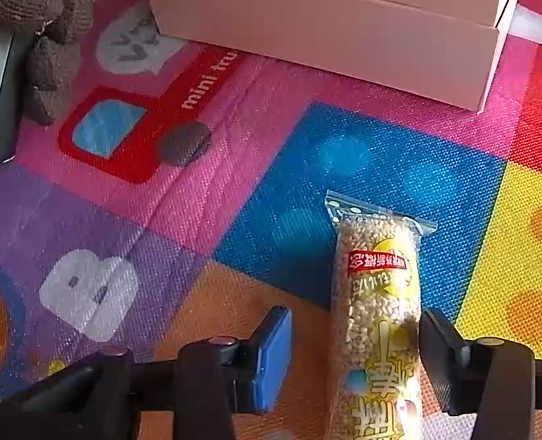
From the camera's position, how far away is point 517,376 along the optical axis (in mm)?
75

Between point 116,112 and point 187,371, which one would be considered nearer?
point 187,371

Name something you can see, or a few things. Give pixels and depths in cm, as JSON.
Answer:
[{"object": "mat", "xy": [412, 152], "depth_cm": 21.5}, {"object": "puffed-rice bar", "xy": [378, 284], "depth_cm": 13.8}]

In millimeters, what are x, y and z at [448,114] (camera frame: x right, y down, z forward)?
(85, -51, 223)

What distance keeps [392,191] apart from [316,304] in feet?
0.20

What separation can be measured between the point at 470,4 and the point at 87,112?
0.674 feet

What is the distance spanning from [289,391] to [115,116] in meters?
0.17

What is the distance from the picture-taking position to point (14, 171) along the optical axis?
0.819 ft

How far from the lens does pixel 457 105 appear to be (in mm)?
221

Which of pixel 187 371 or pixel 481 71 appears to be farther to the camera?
pixel 481 71

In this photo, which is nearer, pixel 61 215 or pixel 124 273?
pixel 124 273

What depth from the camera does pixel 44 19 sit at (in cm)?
18.2

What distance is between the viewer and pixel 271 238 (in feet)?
0.67

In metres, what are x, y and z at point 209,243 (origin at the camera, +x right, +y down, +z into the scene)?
(-0.026, 0.010, 0.207)

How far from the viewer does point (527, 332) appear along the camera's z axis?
6.46 inches

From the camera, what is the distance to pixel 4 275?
215 millimetres

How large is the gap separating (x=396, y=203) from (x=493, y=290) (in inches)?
2.16

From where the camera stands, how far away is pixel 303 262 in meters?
0.20
